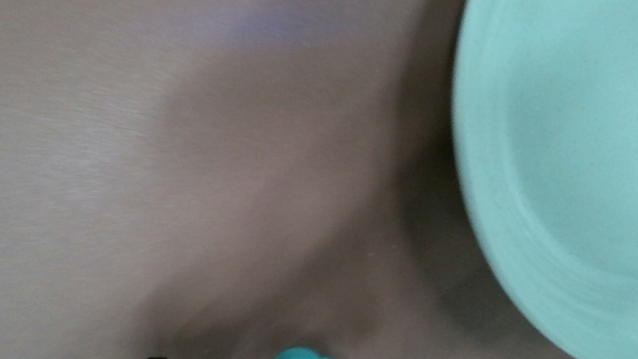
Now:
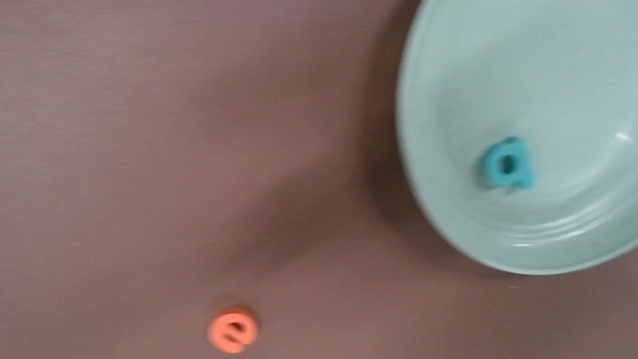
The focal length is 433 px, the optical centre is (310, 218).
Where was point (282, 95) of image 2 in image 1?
[278, 170]
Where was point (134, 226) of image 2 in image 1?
out of view
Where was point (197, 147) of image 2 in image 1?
[167, 264]
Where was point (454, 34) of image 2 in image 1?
[529, 33]
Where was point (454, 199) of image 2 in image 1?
[568, 283]
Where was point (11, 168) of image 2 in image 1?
out of view
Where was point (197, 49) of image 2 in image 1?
[143, 126]
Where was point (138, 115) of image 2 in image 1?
[76, 232]
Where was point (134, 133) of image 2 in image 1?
[74, 258]
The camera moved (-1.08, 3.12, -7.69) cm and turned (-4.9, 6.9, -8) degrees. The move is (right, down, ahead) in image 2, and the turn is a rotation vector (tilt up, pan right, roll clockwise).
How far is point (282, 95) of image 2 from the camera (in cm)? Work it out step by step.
Match in image 1: (278, 170)
Lens distortion: small
With the camera's turn undone = (278, 170) rotated by (4.9, -6.9, 8) degrees = (234, 123)
Parallax in x = 234 − 282 = -48 px
Pixels from centre = 234 − 310 = -76 px
Depth = (focal length × move right − pixels from centre × move ahead) ÷ parallax = (433 × (-1.08) − (-76) × (-7.69)) ÷ (-48) = (-467.64 − 584.44) ÷ (-48) = -1052.08 ÷ (-48) = 21.9 cm
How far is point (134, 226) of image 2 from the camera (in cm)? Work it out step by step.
Match in image 1: out of view, so can't triangulate
Estimated depth ≈ 22.9 cm
